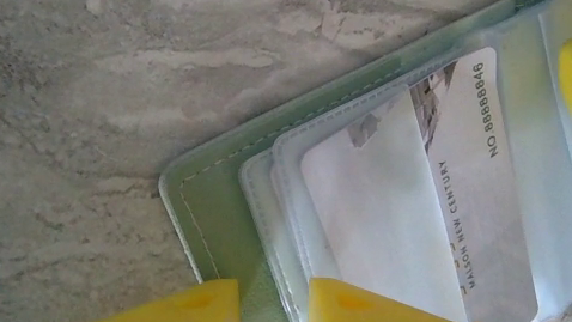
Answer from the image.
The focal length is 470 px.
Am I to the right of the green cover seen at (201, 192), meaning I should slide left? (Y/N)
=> Y.
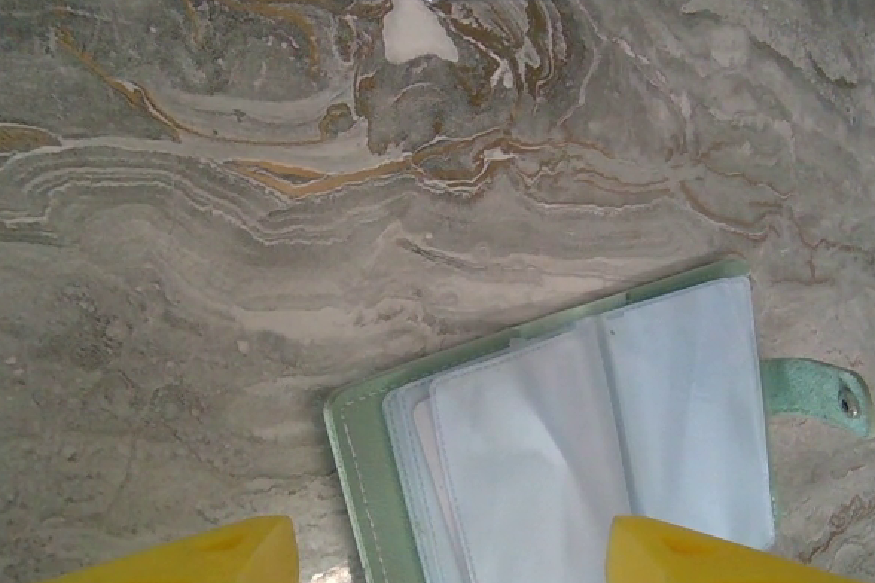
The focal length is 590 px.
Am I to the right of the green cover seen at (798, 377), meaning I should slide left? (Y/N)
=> N.
